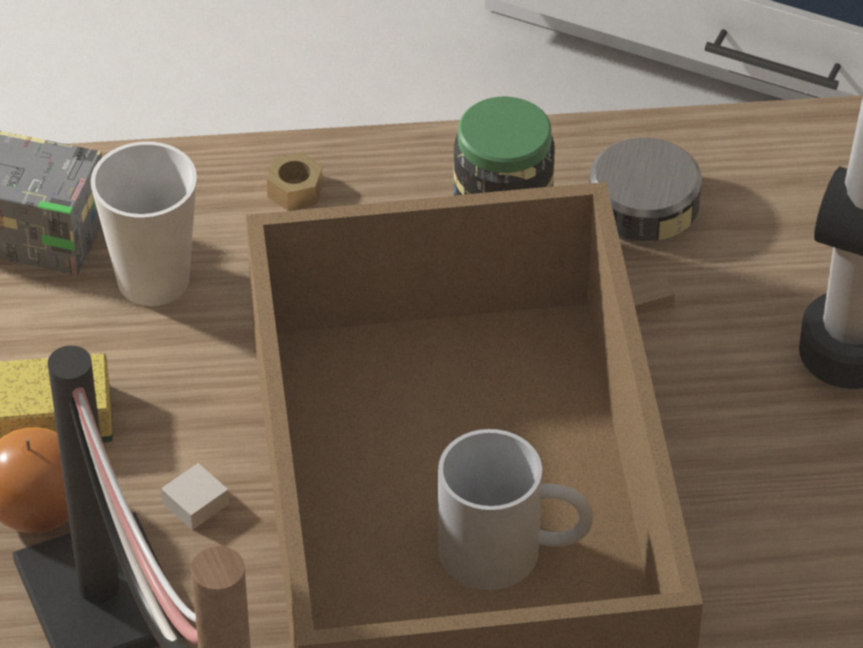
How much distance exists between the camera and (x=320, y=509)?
87.25 inches

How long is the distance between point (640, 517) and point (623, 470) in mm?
68

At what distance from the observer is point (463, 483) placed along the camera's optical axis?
85.81 inches

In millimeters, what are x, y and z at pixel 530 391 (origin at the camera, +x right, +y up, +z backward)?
(72, -49, -2289)

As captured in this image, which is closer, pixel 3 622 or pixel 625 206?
pixel 3 622

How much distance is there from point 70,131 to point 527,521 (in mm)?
1639

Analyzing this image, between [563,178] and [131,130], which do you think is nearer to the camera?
[563,178]

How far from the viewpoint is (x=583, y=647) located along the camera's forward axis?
2.034 metres

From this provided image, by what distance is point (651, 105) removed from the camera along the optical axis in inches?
145.02

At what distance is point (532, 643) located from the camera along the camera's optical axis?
2.024 m

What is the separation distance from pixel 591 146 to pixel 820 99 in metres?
0.191

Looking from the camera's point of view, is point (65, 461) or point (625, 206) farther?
point (625, 206)

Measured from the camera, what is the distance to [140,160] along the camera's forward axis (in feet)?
7.607

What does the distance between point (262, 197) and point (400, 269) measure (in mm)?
179

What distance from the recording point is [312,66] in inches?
146.75

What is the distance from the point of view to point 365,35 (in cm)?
376.3

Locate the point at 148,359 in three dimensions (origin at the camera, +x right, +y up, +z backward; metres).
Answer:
(-0.208, -0.026, -2.313)
